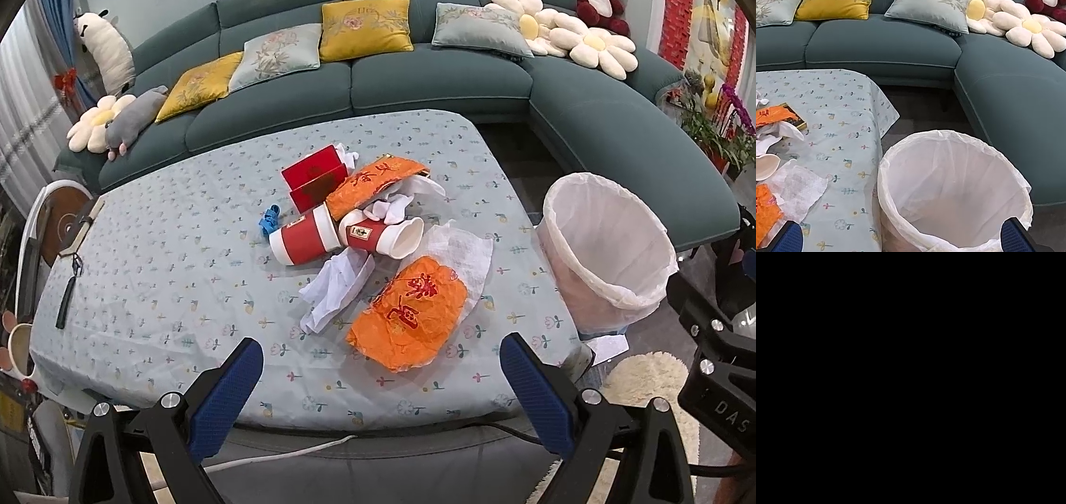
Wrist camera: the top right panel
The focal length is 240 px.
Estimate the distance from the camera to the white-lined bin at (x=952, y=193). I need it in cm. 52.2
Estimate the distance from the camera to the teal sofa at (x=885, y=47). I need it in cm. 103.7
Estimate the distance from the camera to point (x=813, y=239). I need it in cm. 28.1
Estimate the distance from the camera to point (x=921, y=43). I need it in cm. 107.5
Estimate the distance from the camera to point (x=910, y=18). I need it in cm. 117.4
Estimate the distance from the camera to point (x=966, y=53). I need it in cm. 109.4
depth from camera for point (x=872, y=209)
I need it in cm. 33.5
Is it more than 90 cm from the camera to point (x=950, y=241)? no
